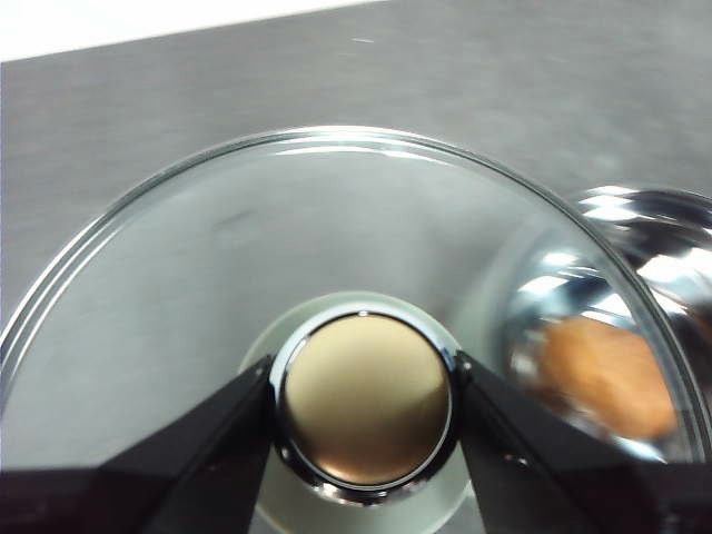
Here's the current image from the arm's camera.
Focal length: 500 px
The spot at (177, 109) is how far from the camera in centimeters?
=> 50.9 cm
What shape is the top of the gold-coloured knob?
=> The top of the knob is round.
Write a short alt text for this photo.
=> A wrist-camera view looking down at a clear glass lid with a round knob, with a shiny metal bowl holding an orange-brown item beside it on a grey surface.
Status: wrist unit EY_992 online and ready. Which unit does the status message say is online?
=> The status message says unit EY_992 is online.
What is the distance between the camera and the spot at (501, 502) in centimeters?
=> 9.2 cm
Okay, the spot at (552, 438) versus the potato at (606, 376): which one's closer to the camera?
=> the spot at (552, 438)
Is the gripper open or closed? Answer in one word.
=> Closed
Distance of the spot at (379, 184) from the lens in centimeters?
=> 48.4 cm
